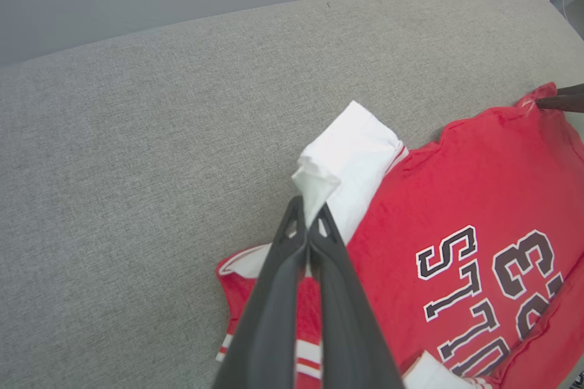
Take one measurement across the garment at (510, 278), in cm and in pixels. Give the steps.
Actual span ≈ 24.2 cm
Opposite edges: (425, 146), (569, 370)
Span in pixels = √((569 − 425)² + (370 − 146)²) = 266 px
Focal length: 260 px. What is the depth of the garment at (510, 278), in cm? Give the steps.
Distance = focal length × actual span / span in pixels = 260 × 24.2 / 266 = 23.7 cm
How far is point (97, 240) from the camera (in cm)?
17.5
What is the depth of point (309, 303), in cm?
18.5
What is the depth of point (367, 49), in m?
0.285
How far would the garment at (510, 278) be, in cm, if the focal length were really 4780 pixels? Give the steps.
Distance = focal length × actual span / span in pixels = 4780 × 24.2 / 266 = 434.9 cm
